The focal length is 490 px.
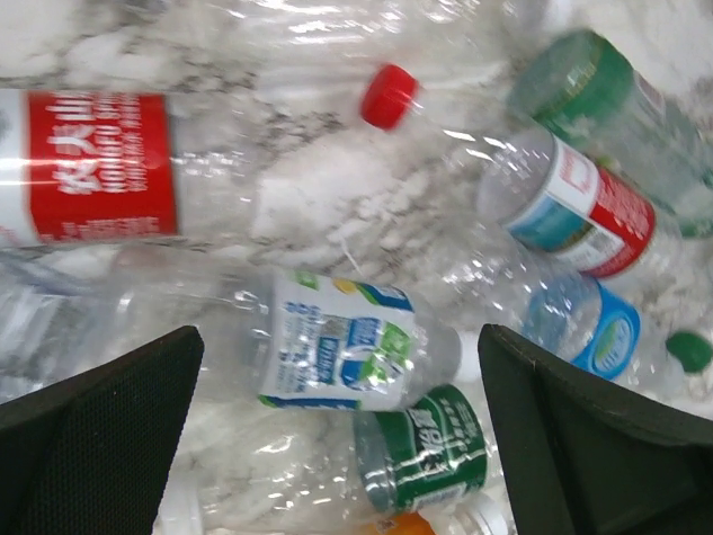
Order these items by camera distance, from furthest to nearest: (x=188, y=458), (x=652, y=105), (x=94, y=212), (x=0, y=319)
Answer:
(x=652, y=105) → (x=188, y=458) → (x=0, y=319) → (x=94, y=212)

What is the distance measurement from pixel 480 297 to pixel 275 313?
16.3cm

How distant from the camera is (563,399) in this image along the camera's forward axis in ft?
0.292

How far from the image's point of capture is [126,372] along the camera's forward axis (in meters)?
0.105

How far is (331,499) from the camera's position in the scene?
296 mm

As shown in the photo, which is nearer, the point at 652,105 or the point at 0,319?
the point at 0,319

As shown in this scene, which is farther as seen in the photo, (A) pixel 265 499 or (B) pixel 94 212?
(A) pixel 265 499

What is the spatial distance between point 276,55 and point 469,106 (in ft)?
0.414

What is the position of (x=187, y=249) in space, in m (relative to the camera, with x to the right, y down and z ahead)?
(-0.088, -0.009, 0.257)

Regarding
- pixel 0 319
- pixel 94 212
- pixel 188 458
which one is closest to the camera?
pixel 94 212

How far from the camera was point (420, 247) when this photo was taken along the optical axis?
308 mm

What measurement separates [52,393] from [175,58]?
8.14 inches

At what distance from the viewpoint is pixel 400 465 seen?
0.244 m

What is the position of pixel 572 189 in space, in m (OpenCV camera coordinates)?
(0.120, -0.043, 0.270)

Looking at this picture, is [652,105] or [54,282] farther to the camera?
[652,105]

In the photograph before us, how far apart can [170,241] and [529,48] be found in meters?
0.264

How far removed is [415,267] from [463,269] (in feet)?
0.115

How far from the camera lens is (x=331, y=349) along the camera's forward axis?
8.72 inches

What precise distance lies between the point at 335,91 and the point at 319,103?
12 mm

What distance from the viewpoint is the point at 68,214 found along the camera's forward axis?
0.187m

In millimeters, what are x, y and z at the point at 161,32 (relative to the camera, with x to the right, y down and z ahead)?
(-98, -118, 246)

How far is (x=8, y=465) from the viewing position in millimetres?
70

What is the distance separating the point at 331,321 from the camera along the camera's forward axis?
22.1 centimetres
